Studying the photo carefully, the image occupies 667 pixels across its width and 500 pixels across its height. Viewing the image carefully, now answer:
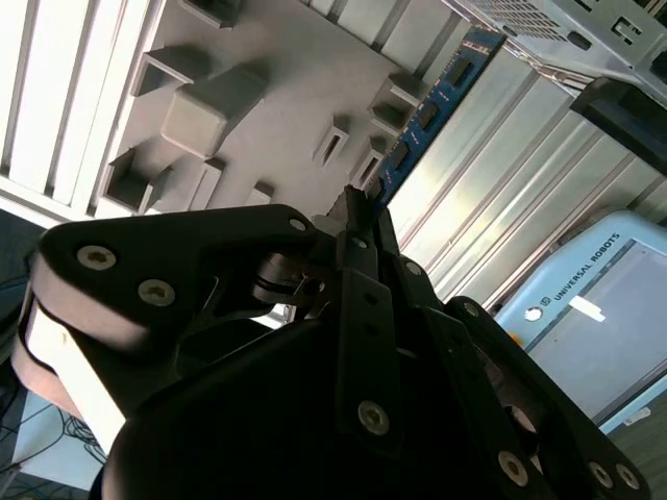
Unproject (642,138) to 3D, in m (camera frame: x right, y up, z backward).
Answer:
(0.158, 0.055, -0.208)

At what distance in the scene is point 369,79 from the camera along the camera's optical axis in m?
0.32

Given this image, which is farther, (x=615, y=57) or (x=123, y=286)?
(x=615, y=57)

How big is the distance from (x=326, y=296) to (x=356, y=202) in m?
0.06

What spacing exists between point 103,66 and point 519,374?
0.36m

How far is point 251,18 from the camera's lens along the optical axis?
0.992 feet

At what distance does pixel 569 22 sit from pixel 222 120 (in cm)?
15.5

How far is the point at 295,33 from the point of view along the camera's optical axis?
0.31m

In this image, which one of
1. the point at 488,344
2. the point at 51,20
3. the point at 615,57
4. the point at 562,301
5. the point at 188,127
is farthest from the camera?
the point at 562,301

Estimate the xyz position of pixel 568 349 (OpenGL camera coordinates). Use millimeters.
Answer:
(248, -108, -429)

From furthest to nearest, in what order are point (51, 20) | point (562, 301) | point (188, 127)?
1. point (562, 301)
2. point (51, 20)
3. point (188, 127)

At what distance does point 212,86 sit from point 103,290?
192 mm

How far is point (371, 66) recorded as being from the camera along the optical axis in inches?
12.51

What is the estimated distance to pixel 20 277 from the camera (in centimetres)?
141.7

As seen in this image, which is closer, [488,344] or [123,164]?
[488,344]

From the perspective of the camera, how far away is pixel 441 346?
0.09m

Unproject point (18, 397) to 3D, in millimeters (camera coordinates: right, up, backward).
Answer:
(-1281, -615, -1665)

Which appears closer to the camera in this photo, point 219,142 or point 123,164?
point 219,142

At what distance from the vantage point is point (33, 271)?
73 millimetres

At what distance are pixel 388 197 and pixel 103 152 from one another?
12.45 inches

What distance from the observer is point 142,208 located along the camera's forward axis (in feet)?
1.12

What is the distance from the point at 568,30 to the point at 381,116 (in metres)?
0.15

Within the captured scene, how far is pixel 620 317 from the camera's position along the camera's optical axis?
1.351 ft
